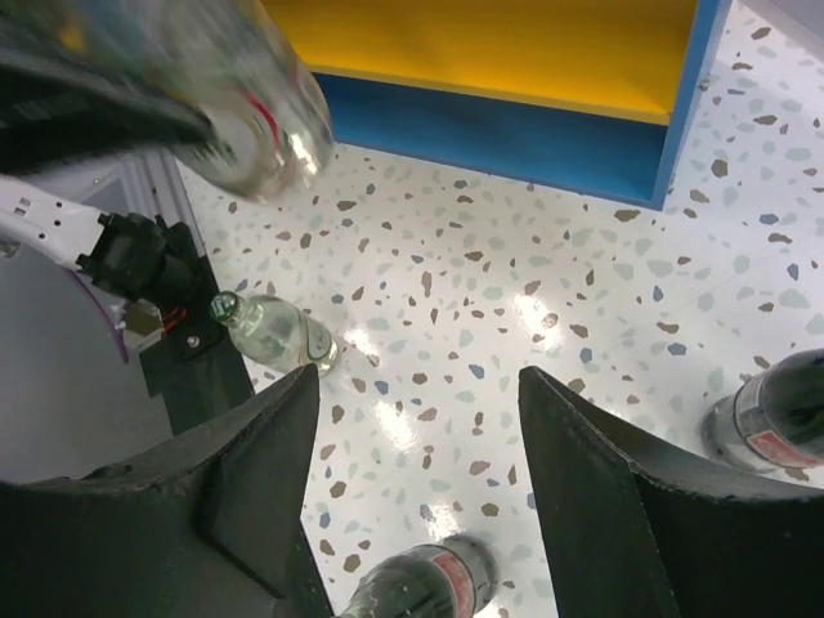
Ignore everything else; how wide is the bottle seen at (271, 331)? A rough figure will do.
6 centimetres
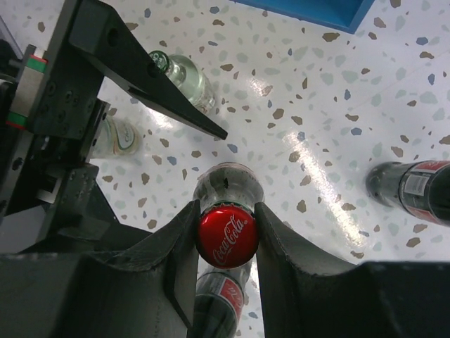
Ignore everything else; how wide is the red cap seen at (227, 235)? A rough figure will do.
2 centimetres
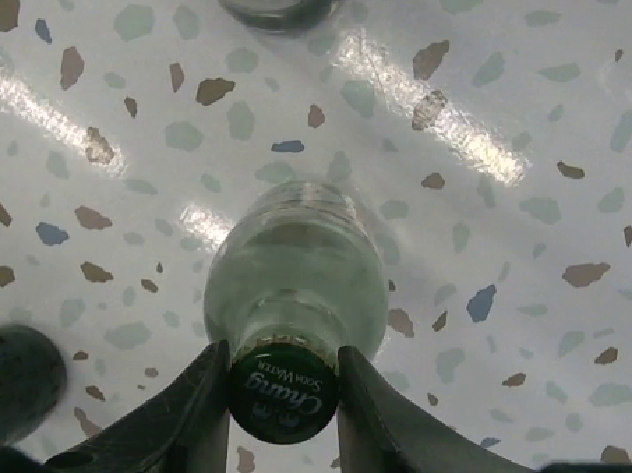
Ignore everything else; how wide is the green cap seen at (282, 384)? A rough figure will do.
3 centimetres
